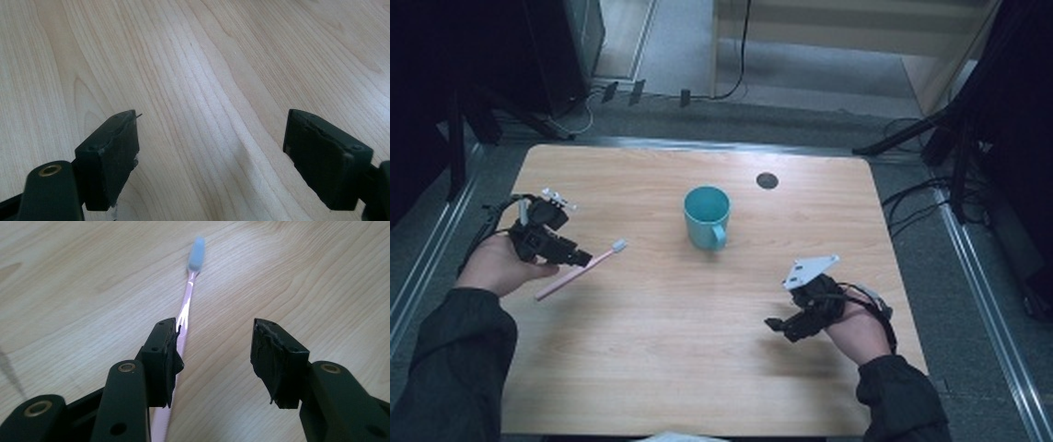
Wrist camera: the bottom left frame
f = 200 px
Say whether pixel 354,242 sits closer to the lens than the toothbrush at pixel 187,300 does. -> nope
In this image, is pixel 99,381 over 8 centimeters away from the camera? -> yep
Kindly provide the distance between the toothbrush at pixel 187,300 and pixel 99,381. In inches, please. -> 3.8 inches
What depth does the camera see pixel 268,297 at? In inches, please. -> 7.2 inches
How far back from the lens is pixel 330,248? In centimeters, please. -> 19.7 centimeters
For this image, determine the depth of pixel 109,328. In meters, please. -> 0.163 meters
